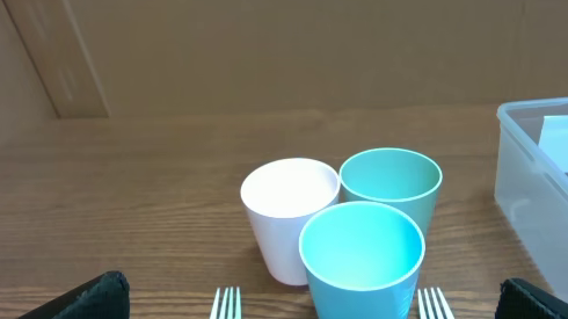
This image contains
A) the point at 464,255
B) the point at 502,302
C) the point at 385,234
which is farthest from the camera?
the point at 464,255

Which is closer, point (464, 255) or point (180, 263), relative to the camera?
point (464, 255)

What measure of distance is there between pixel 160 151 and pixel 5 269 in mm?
228

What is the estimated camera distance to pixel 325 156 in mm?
486

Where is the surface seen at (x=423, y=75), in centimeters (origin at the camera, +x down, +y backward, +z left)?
(-12.9, -56.4, -21.6)

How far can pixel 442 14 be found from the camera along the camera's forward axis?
1.686ft

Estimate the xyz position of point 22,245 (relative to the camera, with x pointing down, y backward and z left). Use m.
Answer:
(0.087, -0.402, 0.263)

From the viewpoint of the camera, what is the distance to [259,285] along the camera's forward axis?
314mm

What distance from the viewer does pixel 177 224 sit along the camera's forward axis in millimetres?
399

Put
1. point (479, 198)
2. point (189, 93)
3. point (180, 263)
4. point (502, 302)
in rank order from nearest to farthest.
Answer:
point (502, 302), point (180, 263), point (479, 198), point (189, 93)

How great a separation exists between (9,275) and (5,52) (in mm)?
418

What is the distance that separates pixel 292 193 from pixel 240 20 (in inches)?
13.81

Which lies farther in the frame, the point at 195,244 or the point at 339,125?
the point at 339,125

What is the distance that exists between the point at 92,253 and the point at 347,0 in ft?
1.45

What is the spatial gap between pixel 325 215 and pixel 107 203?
30.2 cm

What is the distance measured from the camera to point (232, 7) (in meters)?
0.56

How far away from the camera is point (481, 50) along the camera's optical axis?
53.1cm

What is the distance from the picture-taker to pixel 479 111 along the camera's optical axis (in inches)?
21.46

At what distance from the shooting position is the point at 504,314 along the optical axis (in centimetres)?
8.8

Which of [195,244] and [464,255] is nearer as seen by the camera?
[464,255]

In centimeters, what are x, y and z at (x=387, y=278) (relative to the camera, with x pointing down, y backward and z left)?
(8.7, -26.8, -7.6)

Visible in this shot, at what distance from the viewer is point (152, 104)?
2.170ft

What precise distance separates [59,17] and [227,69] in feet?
0.87
